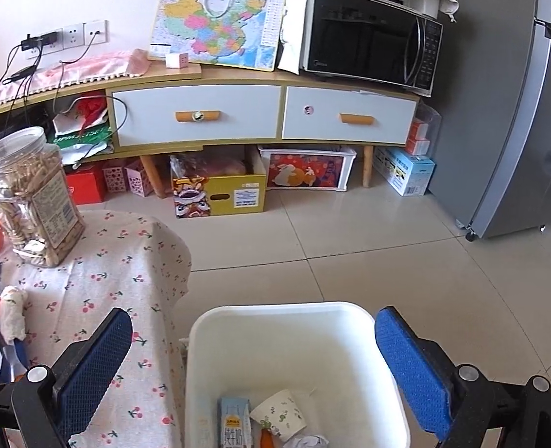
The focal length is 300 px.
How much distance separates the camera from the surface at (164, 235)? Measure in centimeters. Roughly 41.5 cm
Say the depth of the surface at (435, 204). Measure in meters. Roughly 1.099 m
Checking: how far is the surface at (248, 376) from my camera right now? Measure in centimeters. Roughly 43.6 cm
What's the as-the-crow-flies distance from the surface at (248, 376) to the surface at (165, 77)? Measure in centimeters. Roughly 71.8 cm
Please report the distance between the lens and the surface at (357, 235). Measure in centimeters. Roughly 89.6 cm
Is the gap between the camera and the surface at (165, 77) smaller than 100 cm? Yes
